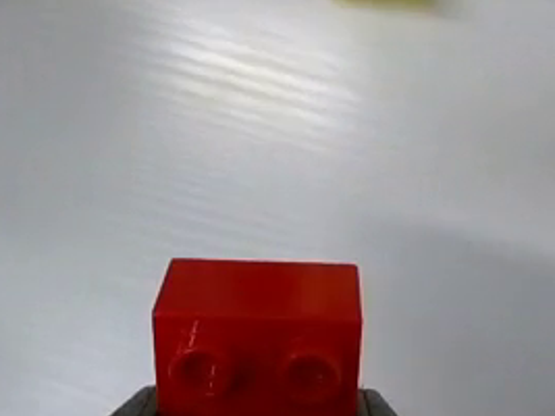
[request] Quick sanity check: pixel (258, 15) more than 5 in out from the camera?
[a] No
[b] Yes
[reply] [b]
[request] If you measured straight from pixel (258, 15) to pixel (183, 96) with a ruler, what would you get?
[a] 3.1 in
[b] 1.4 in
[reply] [b]
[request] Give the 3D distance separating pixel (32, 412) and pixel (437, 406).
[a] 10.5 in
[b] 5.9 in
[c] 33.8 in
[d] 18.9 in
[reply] [b]
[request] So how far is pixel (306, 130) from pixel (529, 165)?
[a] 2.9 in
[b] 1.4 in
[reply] [a]
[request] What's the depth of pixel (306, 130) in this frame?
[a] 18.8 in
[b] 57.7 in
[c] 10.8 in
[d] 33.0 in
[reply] [c]
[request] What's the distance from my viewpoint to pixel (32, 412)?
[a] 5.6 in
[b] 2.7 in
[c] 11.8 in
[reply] [c]
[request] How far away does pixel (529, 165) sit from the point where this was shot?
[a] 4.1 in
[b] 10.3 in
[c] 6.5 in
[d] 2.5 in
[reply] [b]
